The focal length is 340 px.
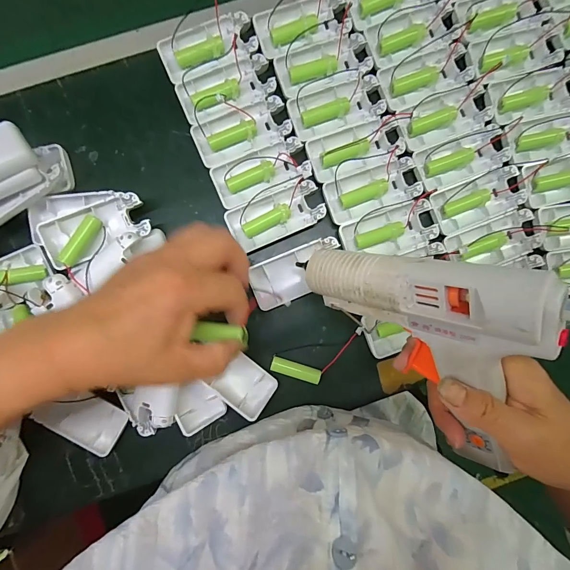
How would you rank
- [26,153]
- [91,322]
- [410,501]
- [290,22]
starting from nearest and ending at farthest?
[91,322] < [410,501] < [26,153] < [290,22]

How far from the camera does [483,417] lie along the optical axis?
213 mm

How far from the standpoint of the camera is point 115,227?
1.062 ft

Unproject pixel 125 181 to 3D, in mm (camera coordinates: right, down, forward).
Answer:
(-160, -105, 341)

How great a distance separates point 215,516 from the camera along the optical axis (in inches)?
7.73

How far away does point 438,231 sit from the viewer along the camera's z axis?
0.33 m

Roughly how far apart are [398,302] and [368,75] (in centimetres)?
24.7

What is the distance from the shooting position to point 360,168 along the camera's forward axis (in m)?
0.34

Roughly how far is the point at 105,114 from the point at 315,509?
391 millimetres

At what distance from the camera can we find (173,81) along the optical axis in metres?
0.33

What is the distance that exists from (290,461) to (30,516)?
0.42m

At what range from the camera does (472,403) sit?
0.712 ft

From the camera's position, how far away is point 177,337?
0.689ft

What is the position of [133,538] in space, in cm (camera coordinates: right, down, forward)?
(-7.9, 13.3, 17.8)

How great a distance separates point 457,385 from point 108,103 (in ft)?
1.33

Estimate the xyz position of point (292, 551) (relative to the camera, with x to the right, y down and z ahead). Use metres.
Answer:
(0.004, 0.132, 0.168)

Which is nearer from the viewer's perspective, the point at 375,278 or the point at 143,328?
the point at 143,328

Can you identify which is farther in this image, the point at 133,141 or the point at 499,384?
the point at 133,141

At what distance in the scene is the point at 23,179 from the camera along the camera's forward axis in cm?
30.8

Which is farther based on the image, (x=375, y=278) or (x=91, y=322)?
(x=375, y=278)

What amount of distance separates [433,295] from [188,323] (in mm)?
154

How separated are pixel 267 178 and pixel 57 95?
0.23m

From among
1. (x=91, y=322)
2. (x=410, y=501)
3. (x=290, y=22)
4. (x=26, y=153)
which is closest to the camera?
(x=91, y=322)
